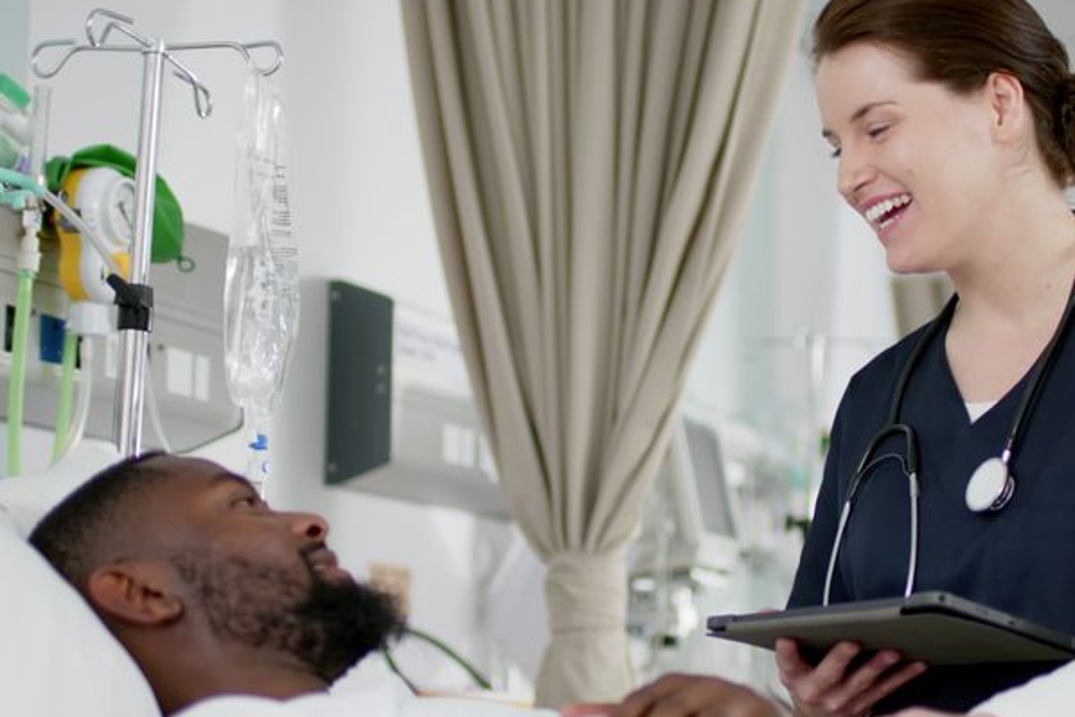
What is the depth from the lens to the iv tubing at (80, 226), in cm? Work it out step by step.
Opposite edges: (43, 190), (126, 274)
Real span across the view ≈ 13.6 cm
Apparent span = sqrt((126 - 43)^2 + (274 - 190)^2) = 118 px
Focal length ≈ 1770 px
Depth = focal length * real span / apparent span = 1770 * 13.6 / 118 = 204.0 cm
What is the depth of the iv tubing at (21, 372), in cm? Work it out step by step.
Opposite edges: (27, 271), (11, 475)
Real span across the view ≈ 23.6 cm
Apparent span = sqrt((27 - 11)^2 + (475 - 271)^2) = 205 px
Depth = focal length * real span / apparent span = 1770 * 23.6 / 205 = 203.8 cm
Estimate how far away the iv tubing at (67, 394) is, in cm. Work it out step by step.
Opposite edges: (72, 333), (60, 458)
Real span across the view ≈ 15.4 cm
Apparent span = sqrt((72 - 60)^2 + (458 - 333)^2) = 126 px
Depth = focal length * real span / apparent span = 1770 * 15.4 / 126 = 216.3 cm
